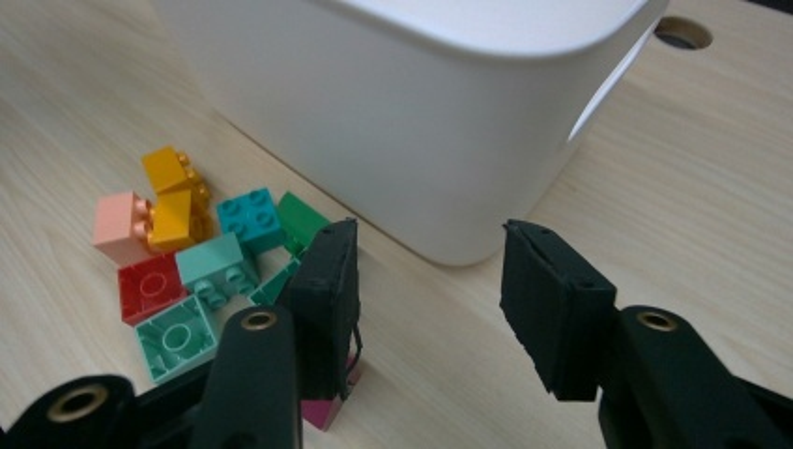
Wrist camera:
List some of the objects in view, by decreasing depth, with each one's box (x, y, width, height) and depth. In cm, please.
orange toy block: [142, 146, 67, 62], 23.5 cm
teal toy block: [217, 189, 67, 65], 23.1 cm
pink toy block: [92, 191, 61, 77], 21.6 cm
teal toy block: [277, 193, 52, 63], 21.6 cm
orange toy block: [148, 189, 65, 64], 21.5 cm
red toy block: [118, 253, 71, 73], 21.0 cm
teal toy block: [249, 258, 50, 47], 20.9 cm
teal toy block: [135, 296, 86, 88], 20.1 cm
teal toy block: [176, 234, 84, 75], 20.0 cm
pink toy block: [301, 363, 62, 69], 17.9 cm
white plastic bin: [153, 0, 515, 266], 13.3 cm

